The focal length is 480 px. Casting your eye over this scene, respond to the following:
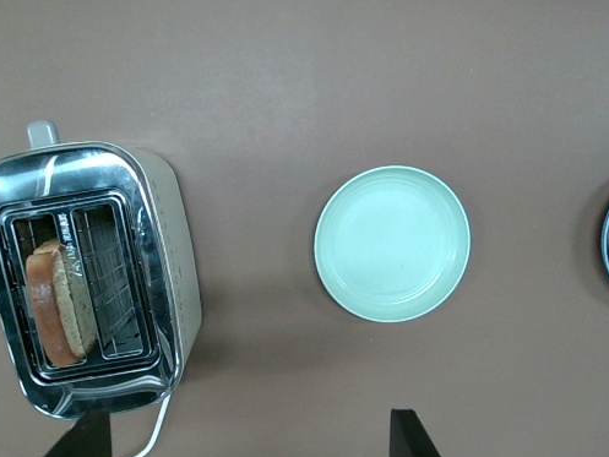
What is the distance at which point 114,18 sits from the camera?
0.556 m

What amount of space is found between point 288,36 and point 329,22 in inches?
2.04

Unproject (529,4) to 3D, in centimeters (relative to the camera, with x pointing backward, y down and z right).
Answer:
(-60.6, -27.8, 27.9)

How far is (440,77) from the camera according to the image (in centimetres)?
60.5

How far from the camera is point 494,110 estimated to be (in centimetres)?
61.7

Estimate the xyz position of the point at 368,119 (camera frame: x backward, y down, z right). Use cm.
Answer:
(-60.1, -13.6, 7.9)

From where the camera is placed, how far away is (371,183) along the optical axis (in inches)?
23.69

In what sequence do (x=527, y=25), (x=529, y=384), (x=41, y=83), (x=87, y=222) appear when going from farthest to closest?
1. (x=529, y=384)
2. (x=527, y=25)
3. (x=41, y=83)
4. (x=87, y=222)

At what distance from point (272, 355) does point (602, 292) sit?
45.8 centimetres

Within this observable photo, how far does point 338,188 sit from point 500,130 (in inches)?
8.68

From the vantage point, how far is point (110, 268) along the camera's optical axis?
0.448 metres

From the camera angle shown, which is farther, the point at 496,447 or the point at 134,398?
the point at 496,447

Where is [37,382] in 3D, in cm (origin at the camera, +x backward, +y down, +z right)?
(-41.0, 13.9, -24.1)

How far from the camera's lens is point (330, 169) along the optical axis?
60.4 centimetres

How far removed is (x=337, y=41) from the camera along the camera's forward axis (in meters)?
0.587

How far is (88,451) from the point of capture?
129 mm

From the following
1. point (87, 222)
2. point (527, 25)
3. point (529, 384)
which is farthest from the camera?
point (529, 384)

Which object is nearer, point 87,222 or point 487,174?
point 87,222

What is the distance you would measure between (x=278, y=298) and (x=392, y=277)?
0.151 m

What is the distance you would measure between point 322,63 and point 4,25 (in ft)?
1.245

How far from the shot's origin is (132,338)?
1.406 ft

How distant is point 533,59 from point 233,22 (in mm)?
378

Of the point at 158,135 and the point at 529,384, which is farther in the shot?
the point at 529,384
